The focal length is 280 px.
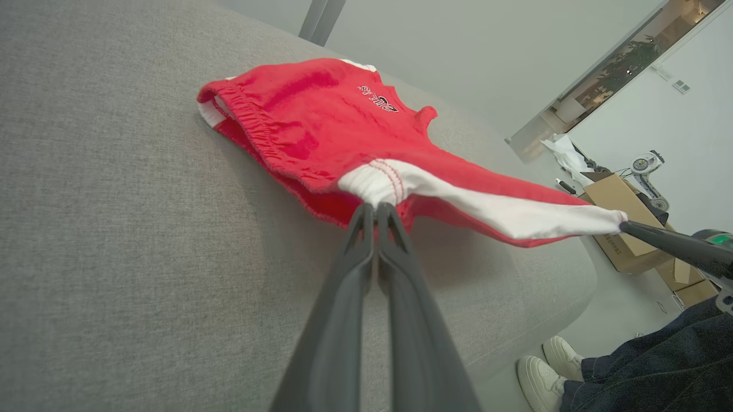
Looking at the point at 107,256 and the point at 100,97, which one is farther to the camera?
the point at 100,97

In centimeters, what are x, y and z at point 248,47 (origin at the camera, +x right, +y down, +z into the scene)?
(-13.3, -16.9, 31.2)

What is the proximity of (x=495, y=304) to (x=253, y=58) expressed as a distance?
0.376 m

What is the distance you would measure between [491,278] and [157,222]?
1.031ft

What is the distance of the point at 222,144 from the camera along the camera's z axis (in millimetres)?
211

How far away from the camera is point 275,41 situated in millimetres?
363

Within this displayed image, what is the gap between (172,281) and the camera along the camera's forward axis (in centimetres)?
15.0

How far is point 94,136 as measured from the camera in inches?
6.46

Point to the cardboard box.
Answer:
(615,198)

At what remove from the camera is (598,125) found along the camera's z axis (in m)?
3.285

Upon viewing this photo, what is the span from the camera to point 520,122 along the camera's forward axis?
4.259ft

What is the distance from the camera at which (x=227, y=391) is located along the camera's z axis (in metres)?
0.143

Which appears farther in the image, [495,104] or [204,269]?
[495,104]

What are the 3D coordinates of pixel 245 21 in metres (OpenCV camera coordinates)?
(-0.152, -0.223, 0.348)

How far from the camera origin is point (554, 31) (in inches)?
36.78

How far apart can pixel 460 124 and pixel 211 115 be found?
0.467 metres

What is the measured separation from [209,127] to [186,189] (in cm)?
6.1

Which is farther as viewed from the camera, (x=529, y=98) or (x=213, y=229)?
(x=529, y=98)
